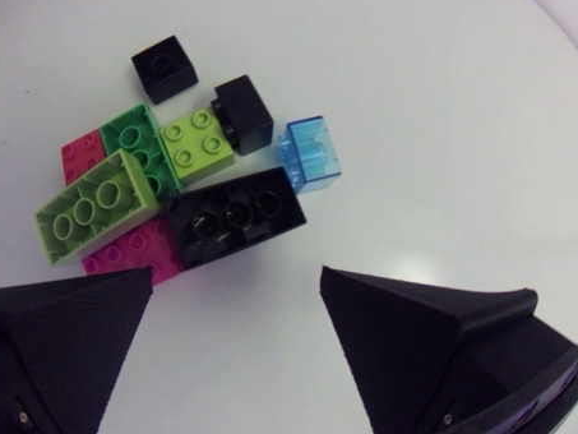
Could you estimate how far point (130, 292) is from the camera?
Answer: around 8.8 centimeters
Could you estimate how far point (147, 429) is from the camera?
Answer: around 13.2 centimeters
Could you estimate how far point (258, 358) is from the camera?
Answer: around 18.5 centimeters
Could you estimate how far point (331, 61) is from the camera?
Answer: around 19.6 centimeters
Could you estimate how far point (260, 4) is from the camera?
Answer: around 19.1 centimeters
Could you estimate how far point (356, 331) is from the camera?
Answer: around 9.3 centimeters
